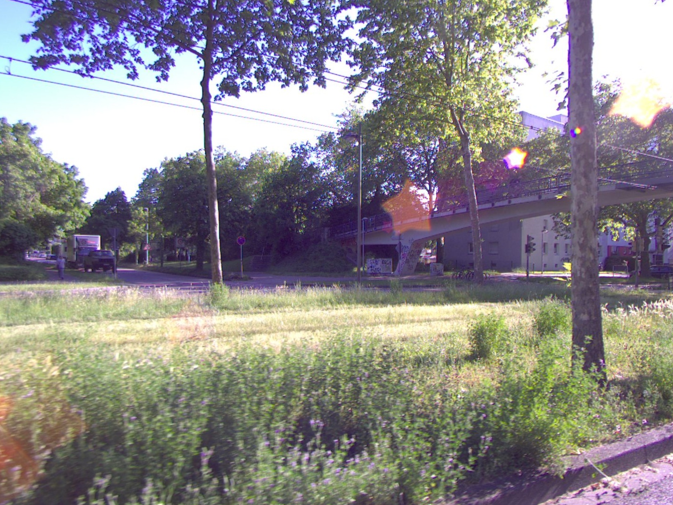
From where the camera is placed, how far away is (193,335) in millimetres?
7893

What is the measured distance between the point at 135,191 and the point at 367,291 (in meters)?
73.4

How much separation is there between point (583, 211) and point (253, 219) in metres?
41.5

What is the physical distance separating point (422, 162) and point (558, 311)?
46198 millimetres

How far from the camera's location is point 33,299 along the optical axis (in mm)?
10576

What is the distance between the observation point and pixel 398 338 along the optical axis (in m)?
6.92

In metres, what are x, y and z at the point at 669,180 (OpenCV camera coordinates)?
(15.71, -3.26, 22.39)

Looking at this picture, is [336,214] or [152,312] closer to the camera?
[152,312]

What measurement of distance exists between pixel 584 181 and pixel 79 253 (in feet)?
171

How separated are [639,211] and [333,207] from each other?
30.8 metres

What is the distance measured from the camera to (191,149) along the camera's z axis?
4042cm

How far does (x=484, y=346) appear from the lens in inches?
261

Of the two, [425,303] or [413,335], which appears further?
[425,303]

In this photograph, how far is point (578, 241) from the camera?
5003mm

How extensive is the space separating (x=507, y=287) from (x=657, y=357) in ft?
44.0

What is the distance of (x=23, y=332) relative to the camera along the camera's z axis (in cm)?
708

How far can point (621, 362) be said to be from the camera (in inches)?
241

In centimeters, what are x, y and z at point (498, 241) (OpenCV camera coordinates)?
(1986, -123, 5775)

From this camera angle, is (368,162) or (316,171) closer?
(368,162)

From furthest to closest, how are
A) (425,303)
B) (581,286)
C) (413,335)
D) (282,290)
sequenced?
(282,290), (425,303), (413,335), (581,286)

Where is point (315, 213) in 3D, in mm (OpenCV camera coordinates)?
(-2510, -4530, 55544)

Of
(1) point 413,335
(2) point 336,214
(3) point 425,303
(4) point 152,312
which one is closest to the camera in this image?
(1) point 413,335

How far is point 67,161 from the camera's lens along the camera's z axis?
147 ft
